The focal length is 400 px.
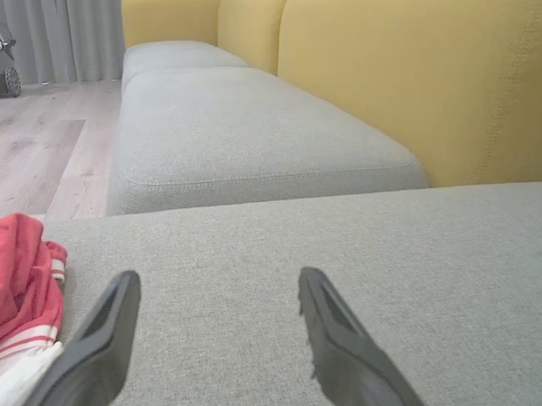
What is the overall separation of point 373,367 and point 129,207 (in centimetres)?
59.4

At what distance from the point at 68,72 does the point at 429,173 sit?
11.204ft

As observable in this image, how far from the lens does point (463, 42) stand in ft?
2.411

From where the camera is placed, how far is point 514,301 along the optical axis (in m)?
0.312

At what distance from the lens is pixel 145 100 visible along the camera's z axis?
3.384 feet

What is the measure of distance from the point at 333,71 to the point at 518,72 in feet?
1.922

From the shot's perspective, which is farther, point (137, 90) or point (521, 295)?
point (137, 90)

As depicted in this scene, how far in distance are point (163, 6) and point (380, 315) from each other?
282.9 cm

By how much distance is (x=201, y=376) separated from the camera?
0.230m

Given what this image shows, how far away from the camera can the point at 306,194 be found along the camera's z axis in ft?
2.228

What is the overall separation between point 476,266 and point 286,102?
0.701m

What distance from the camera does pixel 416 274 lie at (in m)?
0.335

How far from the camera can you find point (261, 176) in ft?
2.167

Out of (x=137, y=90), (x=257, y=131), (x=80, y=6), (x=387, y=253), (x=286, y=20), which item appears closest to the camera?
(x=387, y=253)

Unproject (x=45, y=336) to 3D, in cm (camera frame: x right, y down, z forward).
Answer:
(-14.2, 8.4, 22.9)

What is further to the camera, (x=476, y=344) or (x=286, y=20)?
(x=286, y=20)

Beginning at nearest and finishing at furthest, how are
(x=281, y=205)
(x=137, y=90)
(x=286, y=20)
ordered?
(x=281, y=205)
(x=137, y=90)
(x=286, y=20)

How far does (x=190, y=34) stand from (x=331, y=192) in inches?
94.52

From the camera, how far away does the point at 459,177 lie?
30.14 inches

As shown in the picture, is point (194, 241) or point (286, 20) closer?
point (194, 241)

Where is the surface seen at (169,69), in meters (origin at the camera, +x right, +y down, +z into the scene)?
(-0.393, -0.514, 1.563)

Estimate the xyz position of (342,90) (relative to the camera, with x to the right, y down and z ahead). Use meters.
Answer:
(0.187, -0.297, 1.133)

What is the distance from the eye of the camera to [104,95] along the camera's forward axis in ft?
9.359
